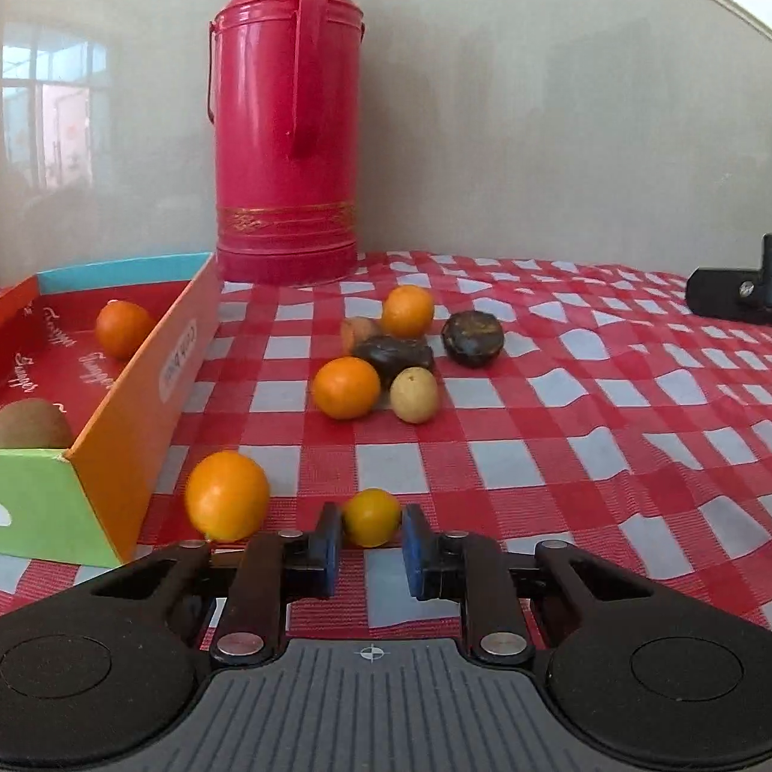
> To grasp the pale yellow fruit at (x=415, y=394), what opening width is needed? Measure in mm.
26 mm
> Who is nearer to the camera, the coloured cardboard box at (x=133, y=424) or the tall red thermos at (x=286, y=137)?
the coloured cardboard box
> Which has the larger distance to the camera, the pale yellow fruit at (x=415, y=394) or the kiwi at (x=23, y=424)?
the pale yellow fruit
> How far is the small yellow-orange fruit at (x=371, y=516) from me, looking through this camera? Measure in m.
0.142 m
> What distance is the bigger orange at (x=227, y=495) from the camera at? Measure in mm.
152 mm
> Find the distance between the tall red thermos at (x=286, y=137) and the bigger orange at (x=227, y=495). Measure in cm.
31.9 cm
